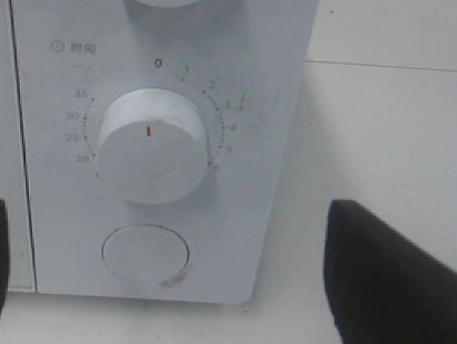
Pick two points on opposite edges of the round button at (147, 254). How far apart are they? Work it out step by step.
Physical span: about 3.6 cm
Opposite edges: (105, 241), (185, 267)
Apparent span = sqrt((185 - 105)^2 + (267 - 241)^2) = 84 px
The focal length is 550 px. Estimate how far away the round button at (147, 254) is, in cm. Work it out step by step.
Depth = focal length * physical span / apparent span = 550 * 3.6 / 84 = 23.6 cm
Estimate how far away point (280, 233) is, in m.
0.306
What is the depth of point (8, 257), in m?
0.119
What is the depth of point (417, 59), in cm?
48.7
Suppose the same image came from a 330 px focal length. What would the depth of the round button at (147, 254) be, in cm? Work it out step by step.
Depth = focal length * physical span / apparent span = 330 * 3.6 / 84 = 14.1 cm
